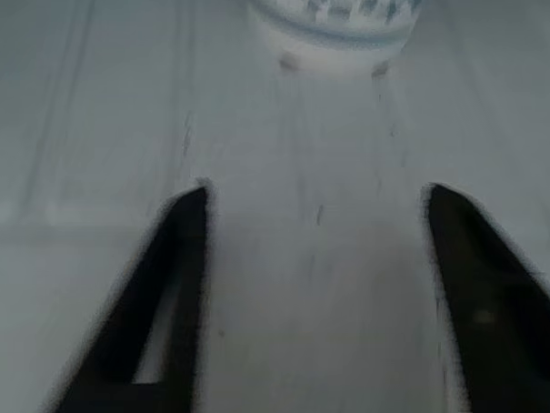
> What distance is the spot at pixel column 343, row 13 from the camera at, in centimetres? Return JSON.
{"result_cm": 16.5}
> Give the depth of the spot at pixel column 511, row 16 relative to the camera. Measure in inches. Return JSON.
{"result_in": 8.4}
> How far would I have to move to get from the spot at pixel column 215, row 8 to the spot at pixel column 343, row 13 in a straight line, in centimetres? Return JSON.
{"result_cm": 4.8}
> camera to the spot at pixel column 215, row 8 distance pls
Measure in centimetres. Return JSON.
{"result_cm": 19.3}
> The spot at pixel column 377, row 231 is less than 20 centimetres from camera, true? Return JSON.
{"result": true}
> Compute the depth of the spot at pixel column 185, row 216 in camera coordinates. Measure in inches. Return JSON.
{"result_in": 4.7}
